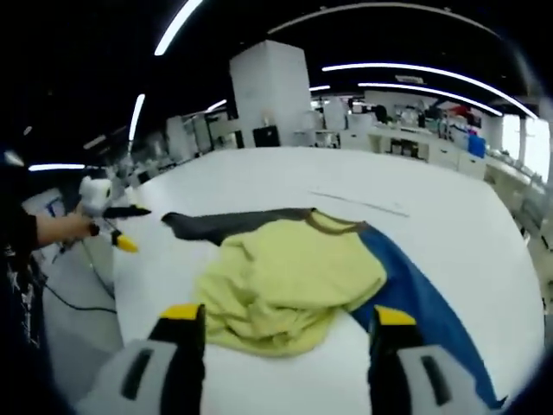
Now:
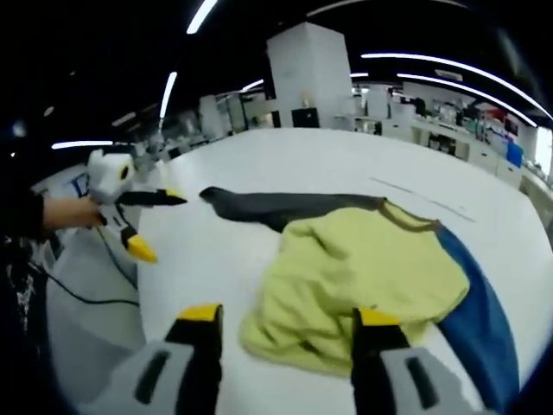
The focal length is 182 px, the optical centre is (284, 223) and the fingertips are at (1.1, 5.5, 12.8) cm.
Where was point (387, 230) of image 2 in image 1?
[310, 236]
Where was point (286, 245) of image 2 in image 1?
[220, 256]
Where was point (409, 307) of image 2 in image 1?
[317, 298]
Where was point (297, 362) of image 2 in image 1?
[225, 343]
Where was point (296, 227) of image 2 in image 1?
[230, 242]
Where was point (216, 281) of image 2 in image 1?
[171, 288]
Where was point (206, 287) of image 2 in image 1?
[164, 294]
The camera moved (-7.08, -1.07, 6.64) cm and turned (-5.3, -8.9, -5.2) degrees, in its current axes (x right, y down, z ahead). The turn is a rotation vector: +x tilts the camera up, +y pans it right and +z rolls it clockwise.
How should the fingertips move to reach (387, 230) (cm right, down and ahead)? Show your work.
Match in image 1: (310, 236)
Lens distortion: too large to triangulate
Depth by eye: about 26.0 cm
Right of the camera: about 16.6 cm
Down from the camera: about 1.1 cm
From the fingertips = (right, down, depth) - fingertips = (16.6, 1.1, 26.0) - (1.1, 5.5, 12.8) = (15.5, -4.4, 13.2) cm
Is that point where the fingertips would close? no
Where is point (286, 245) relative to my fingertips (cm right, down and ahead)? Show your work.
Match in image 1: (220, 256)
Lens distortion: too large to triangulate
Depth by eye: about 26.5 cm
Right of the camera = (x - centre x) * depth / focal length = (286 - 284) * 26.5 / 182 = 0.3 cm
Down from the camera = (y - centre y) * depth / focal length = (245 - 223) * 26.5 / 182 = 3.2 cm
From the fingertips = (right, down, depth) - fingertips = (0.3, 3.2, 26.5) - (1.1, 5.5, 12.8) = (-0.8, -2.3, 13.7) cm
Is that point where the fingertips would close? no
